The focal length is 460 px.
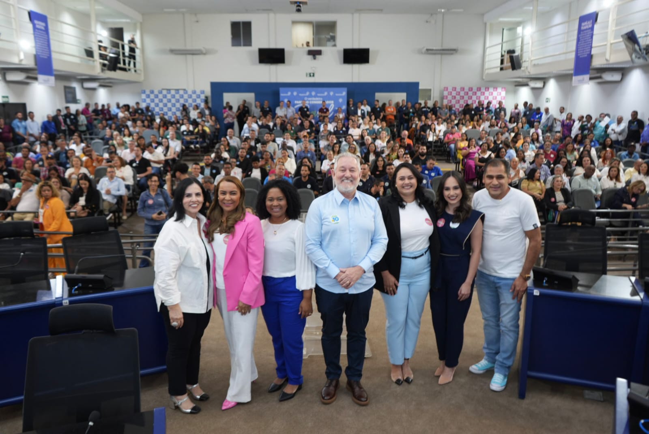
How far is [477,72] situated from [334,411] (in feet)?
58.4

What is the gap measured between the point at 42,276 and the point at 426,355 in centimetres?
336

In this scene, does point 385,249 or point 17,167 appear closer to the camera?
point 385,249

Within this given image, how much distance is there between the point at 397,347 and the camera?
3.27m

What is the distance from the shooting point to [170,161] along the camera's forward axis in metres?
11.4

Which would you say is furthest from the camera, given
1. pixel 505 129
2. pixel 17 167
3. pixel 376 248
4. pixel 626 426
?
pixel 505 129

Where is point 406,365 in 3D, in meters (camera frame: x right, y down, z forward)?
(0.61, 1.10, 3.38)

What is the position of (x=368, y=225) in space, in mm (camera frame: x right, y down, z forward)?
(281, 51, 2885)

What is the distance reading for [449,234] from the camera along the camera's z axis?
309cm

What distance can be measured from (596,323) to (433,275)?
1076 mm

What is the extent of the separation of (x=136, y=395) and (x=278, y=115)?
14.3 m

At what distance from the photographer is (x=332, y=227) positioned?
111 inches

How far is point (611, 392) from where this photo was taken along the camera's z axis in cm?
318

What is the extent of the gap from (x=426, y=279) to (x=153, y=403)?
6.75 feet

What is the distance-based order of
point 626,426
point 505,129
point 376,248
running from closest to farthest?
point 626,426 < point 376,248 < point 505,129

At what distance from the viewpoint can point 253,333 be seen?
3.02 meters

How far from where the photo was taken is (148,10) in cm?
1683

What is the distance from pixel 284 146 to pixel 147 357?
24.9ft

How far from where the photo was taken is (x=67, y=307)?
2.11 meters

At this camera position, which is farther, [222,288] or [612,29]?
[612,29]

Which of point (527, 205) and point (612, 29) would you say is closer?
point (527, 205)

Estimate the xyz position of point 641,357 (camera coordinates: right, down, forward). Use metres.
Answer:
(1.98, 0.87, 2.84)

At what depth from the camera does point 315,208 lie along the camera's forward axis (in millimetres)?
2865
